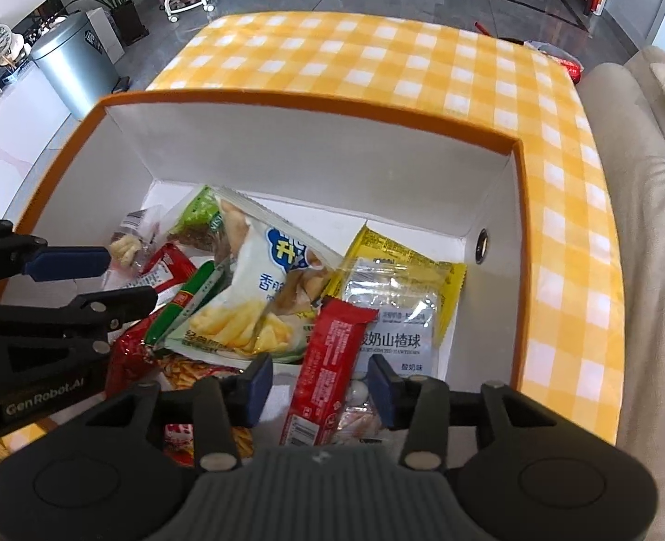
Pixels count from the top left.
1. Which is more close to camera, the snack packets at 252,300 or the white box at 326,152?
the snack packets
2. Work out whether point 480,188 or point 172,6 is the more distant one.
point 172,6
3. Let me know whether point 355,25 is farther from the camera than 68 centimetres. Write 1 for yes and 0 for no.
0
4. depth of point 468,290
21.6 centimetres
